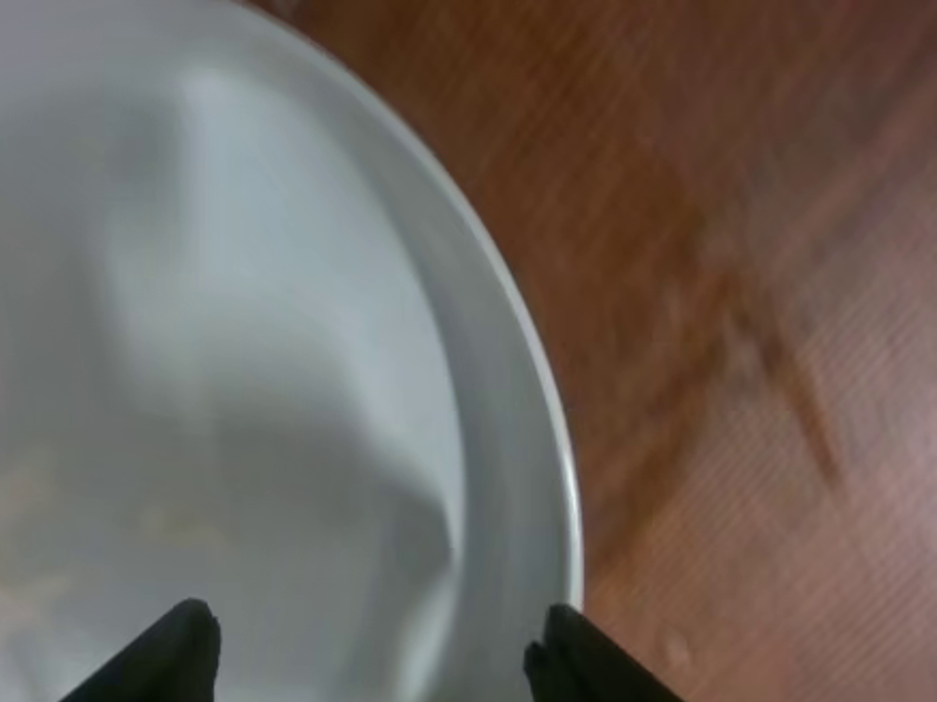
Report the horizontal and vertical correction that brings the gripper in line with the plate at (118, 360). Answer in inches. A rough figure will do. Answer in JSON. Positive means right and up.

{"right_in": -2, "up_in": 1}

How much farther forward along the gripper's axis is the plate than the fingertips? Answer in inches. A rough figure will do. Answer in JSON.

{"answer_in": 2}

